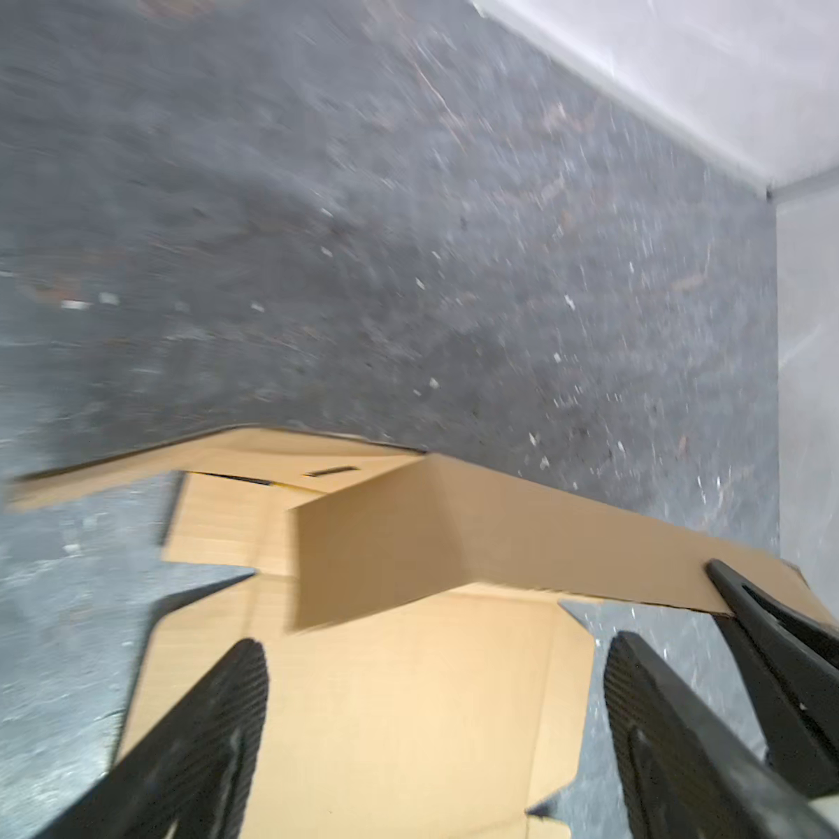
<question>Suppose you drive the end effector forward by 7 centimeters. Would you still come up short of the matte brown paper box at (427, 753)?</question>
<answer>yep</answer>
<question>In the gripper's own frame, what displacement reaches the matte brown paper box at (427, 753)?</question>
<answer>left by 0.6 centimeters, then down by 28.1 centimeters, then forward by 13.6 centimeters</answer>
